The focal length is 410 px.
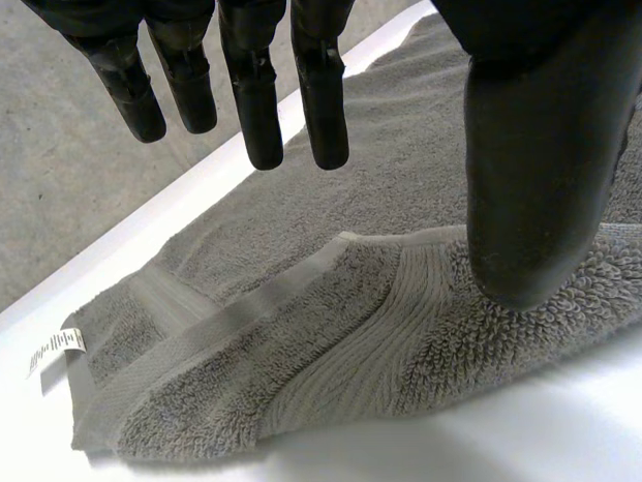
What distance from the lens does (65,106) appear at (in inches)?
24.02

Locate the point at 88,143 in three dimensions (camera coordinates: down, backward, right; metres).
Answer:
(-0.153, -0.634, -0.365)

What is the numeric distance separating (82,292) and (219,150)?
0.353 metres

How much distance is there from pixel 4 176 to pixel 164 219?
0.256 m

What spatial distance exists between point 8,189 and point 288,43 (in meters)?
0.546

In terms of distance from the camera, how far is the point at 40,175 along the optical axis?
605 millimetres

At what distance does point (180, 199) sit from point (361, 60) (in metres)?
0.422

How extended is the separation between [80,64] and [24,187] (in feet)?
0.666

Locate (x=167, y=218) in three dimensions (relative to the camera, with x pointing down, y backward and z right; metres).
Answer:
(-0.030, -0.544, -0.205)

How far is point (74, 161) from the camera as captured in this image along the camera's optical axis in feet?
2.058

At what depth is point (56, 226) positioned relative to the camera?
2.053ft

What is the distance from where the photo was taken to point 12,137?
58.0cm

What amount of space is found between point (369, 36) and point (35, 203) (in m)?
0.720

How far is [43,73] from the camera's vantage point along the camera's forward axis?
590 millimetres

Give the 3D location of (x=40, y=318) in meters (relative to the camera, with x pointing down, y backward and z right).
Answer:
(0.090, -0.468, -0.327)

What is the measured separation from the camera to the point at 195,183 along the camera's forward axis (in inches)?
24.51

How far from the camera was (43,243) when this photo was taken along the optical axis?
24.43 inches

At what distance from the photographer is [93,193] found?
2.127 feet
